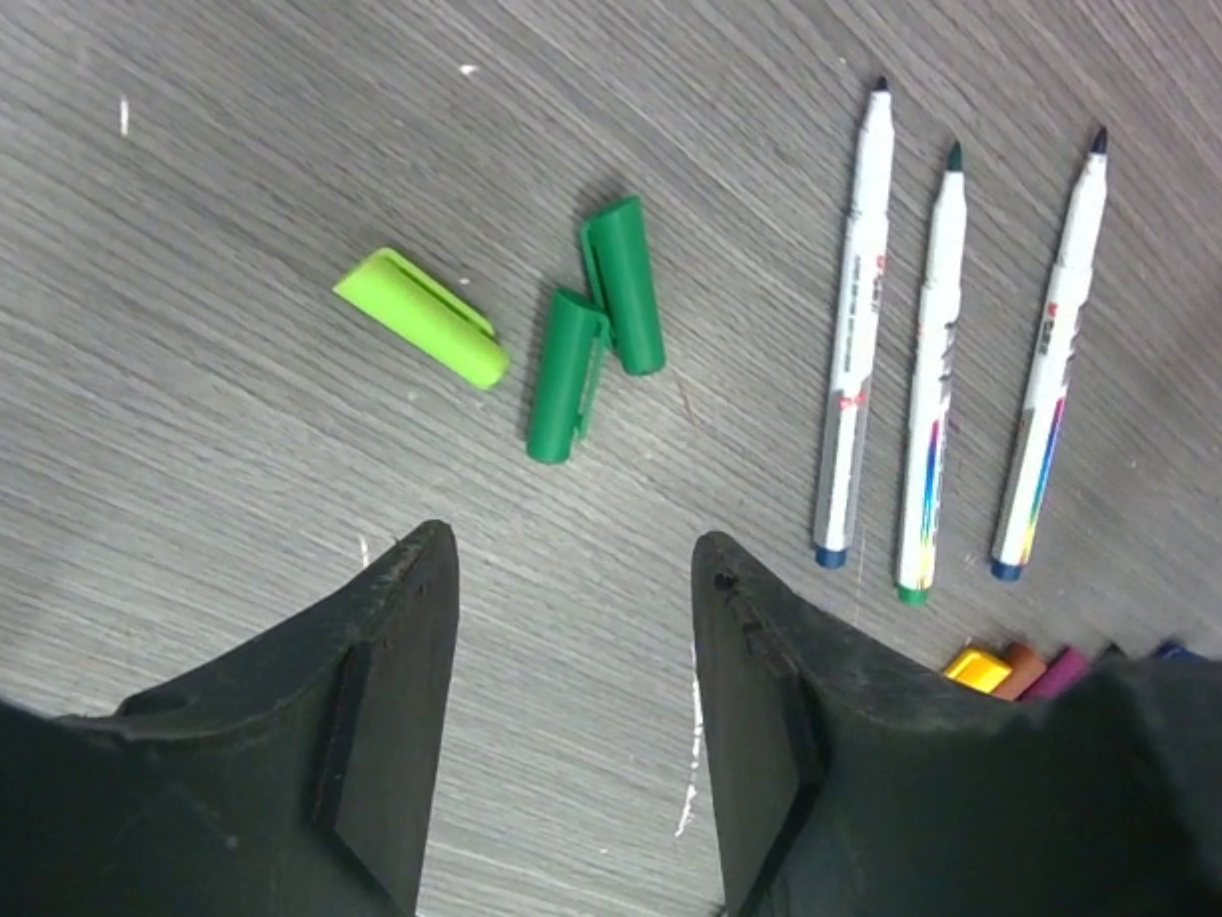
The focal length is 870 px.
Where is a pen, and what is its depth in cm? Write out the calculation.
Position in the image: (1069, 278)
Edges: (1006, 580), (1102, 131)
Apparent span = √((1102 - 1006)² + (580 - 131)²) = 459 px
Actual span ≈ 13.2 cm
Depth = focal length × actual span / apparent span = 870 × 13.2 / 459 = 25.0 cm
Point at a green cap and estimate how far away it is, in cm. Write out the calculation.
Position in the image: (388, 284)
Edges: (358, 267), (506, 366)
Apparent span = √((506 - 358)² + (366 - 267)²) = 178 px
Actual span ≈ 3.9 cm
Depth = focal length × actual span / apparent span = 870 × 3.9 / 178 = 19.1 cm
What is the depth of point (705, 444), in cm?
23.4
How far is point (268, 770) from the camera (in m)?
0.06
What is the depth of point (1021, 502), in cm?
26.4
